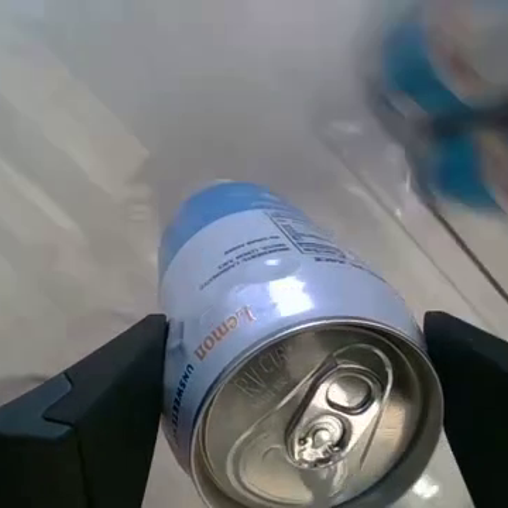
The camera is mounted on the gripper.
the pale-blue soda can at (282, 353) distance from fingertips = 0.9 inches
